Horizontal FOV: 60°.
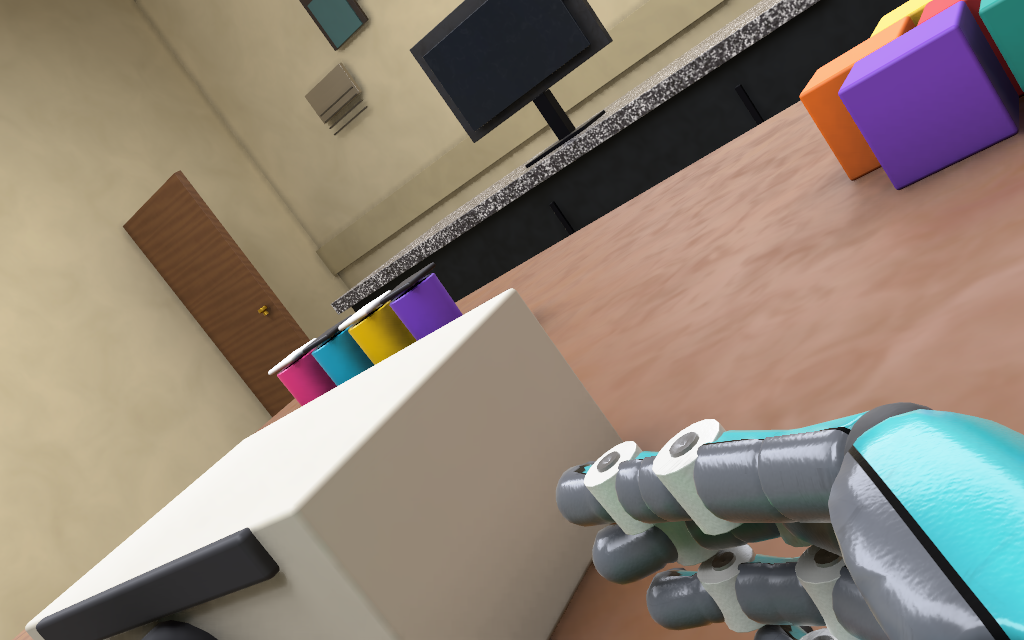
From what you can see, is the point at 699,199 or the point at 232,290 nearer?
the point at 699,199

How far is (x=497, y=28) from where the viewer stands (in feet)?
9.26

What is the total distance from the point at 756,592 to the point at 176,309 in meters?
5.84

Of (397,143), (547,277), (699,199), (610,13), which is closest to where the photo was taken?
(699,199)

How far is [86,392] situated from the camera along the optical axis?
4973 millimetres

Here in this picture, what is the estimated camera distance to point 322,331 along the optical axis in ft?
20.72

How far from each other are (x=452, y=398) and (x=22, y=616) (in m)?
4.92

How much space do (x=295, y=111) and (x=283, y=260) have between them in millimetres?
1035

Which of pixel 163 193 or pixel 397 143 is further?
pixel 397 143

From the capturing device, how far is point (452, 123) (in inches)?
218.79

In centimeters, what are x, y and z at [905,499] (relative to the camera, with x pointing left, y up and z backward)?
(-3.1, -1.4, -7.0)

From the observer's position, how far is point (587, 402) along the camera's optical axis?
0.999 ft

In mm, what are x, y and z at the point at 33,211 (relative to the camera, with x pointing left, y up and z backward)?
(2761, 626, -5151)

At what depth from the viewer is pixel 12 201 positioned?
508.6 cm

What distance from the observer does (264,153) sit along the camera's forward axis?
637.6 centimetres

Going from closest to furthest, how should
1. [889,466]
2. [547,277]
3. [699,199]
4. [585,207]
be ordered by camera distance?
[889,466] < [699,199] < [547,277] < [585,207]

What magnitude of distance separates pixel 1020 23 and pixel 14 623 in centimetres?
498.8

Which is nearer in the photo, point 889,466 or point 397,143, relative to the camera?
point 889,466

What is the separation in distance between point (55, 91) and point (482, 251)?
3.96m

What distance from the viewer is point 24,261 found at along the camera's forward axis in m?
5.00

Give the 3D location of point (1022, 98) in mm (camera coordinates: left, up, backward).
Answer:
(-236, 102, -413)

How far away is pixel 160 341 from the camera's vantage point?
212.82 inches

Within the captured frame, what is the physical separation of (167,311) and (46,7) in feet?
7.02
